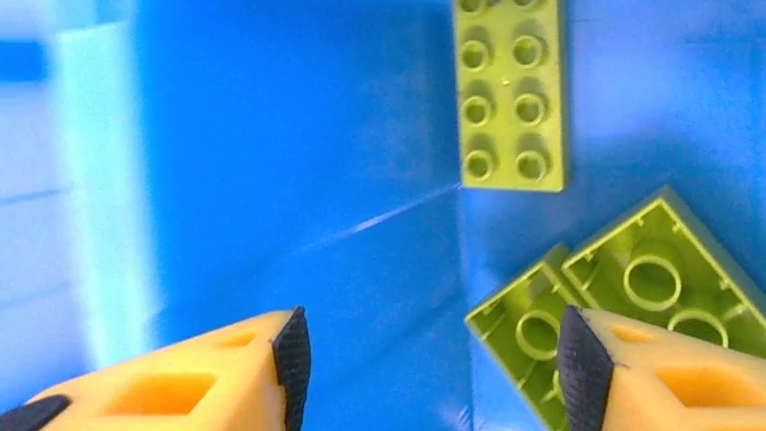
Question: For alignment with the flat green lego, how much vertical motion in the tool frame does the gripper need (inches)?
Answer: up by 0.8 in

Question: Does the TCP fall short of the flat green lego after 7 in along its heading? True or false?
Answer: false

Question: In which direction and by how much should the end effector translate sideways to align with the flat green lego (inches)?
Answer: right by 0.9 in

